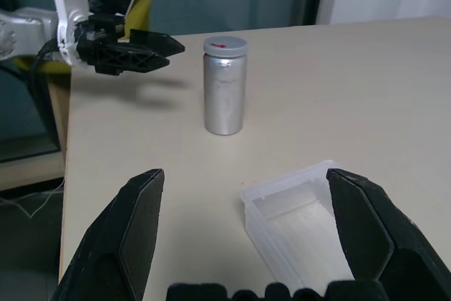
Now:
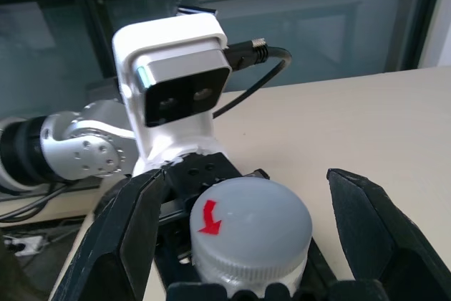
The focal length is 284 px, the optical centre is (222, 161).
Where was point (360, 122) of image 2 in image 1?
[276, 45]
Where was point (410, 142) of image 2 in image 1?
[315, 55]
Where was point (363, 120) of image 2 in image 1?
[278, 44]
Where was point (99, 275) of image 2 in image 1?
on the gripper
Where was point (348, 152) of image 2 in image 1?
[271, 64]
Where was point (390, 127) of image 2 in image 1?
[299, 47]
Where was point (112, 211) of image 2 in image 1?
on the gripper
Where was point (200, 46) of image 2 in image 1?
out of view
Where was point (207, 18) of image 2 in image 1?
out of view
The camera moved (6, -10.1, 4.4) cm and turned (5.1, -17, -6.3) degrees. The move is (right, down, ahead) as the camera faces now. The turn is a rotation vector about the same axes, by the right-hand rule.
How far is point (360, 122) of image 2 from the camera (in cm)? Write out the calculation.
Same point in image 1: (276, 45)
Lens distortion: small
Without the rotation = (276, 45) rotated by (-5.1, 17, 6.3) degrees = (381, 74)
Parallax in y = 74 - 122 = -48 px
Pixels from centre = 74 - 161 = -87 px
Depth = (focal length * move down - pixels from centre * move ahead) / parallax = (284 * (-10.1) - (-87) * 4.4) / (-48) = (-2868.4 - (-382.8)) / (-48) = -2485.6 / (-48) = 51.8 cm
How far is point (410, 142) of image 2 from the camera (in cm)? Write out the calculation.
Same point in image 1: (315, 55)
Lens distortion: small
Without the rotation = (315, 55) rotated by (-5.1, 17, 6.3) degrees = (429, 85)
Parallax in y = 85 - 142 = -57 px
Pixels from centre = 85 - 161 = -76 px
Depth = (focal length * move down - pixels from centre * move ahead) / parallax = (284 * (-10.1) - (-76) * 4.4) / (-57) = (-2868.4 - (-334.4)) / (-57) = -2534 / (-57) = 44.5 cm
